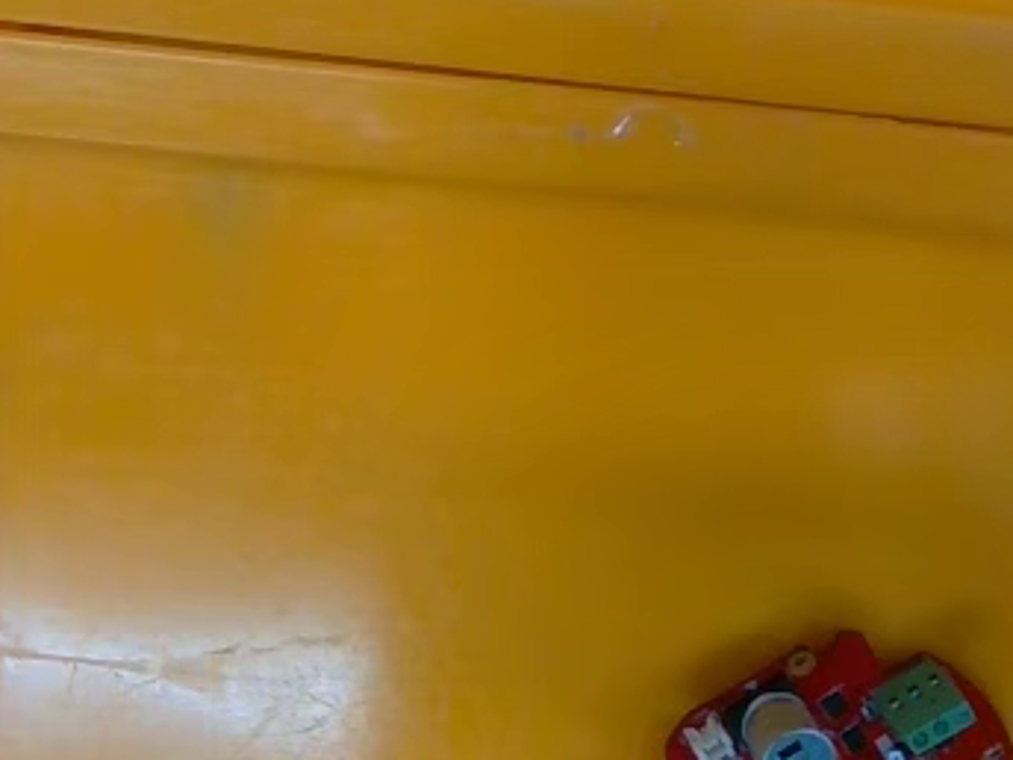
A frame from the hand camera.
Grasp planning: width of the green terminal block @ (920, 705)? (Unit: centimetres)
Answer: Close to 1.6 cm.
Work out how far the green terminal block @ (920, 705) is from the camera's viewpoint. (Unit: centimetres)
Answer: 24.8 cm from the camera.
